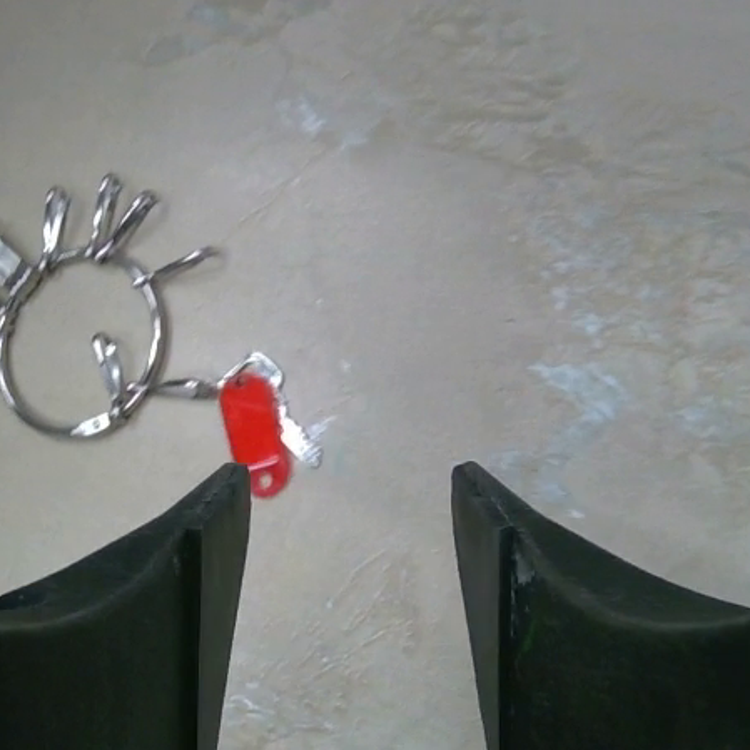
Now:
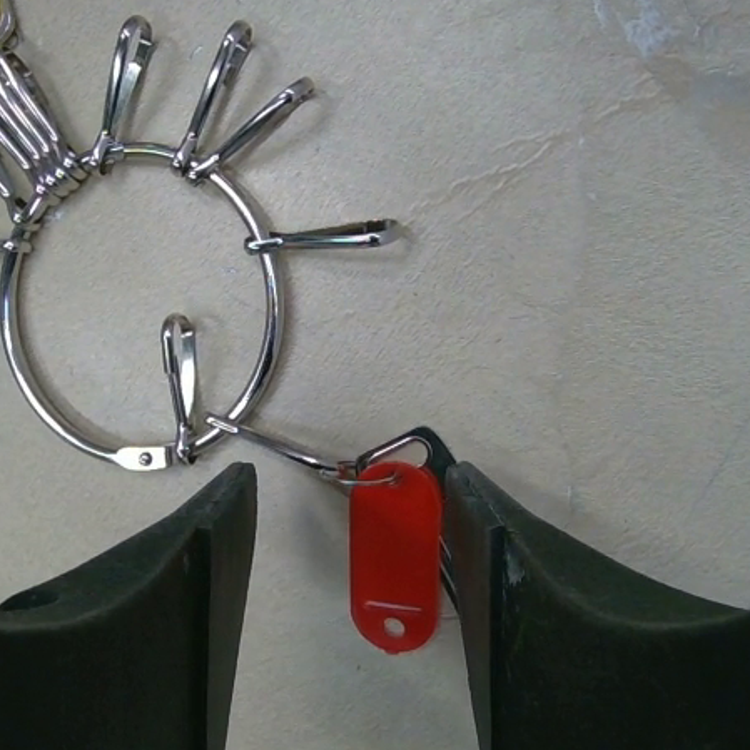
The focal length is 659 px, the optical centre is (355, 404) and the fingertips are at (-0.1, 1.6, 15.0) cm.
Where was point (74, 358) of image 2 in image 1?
[45, 387]
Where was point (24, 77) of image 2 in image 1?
out of view
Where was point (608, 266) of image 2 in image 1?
[326, 236]
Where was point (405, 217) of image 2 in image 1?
[217, 246]
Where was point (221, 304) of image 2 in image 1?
[128, 325]
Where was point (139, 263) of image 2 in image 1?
[77, 317]
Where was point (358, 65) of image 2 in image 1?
[177, 180]
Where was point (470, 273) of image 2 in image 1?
[257, 263]
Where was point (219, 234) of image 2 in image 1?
[120, 287]
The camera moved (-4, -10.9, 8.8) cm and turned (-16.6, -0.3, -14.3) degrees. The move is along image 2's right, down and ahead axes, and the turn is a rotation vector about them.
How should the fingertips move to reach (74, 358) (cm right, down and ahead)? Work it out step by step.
Same point in image 1: (45, 387)
Lens distortion: small
Corrected for the turn = (45, 387) rotated by (16.6, 0.3, 14.3) degrees = (67, 108)
Disparity in y = 108 − 358 = -250 px
Pixels from centre = 108 − 404 = -296 px
Depth = (focal length × move down − pixels from centre × move ahead) / disparity = (659 × (-10.9) − (-296) × 8.8) / (-250) = (-7183.1 − (-2604.8)) / (-250) = -4578.3 / (-250) = 18.3 cm
Right of the camera = (x − centre x) × depth / focal length = (74 − 355) × 18.3 / 659 = -7.8 cm
Down from the camera = (y − centre y) × depth / focal length = (358 − 404) × 18.3 / 659 = -1.3 cm
From the fingertips = (right, down, depth) − fingertips = (-7.8, -1.3, 18.3) − (-0.1, 1.6, 15.0) = (-7.7, -2.9, 3.3) cm
Between the fingers? no
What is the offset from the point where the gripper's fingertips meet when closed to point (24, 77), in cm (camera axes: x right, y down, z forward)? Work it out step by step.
Same point in image 1: out of view, so can't triangulate
Estimated depth ≈ 17.5 cm
Right of the camera ≈ -8.9 cm
Down from the camera ≈ -8.8 cm
From the fingertips = (right, down, depth) − fingertips = (-8.9, -8.8, 17.5) − (-0.1, 1.6, 15.0) = (-8.8, -10.4, 2.5) cm
Between the fingers? no
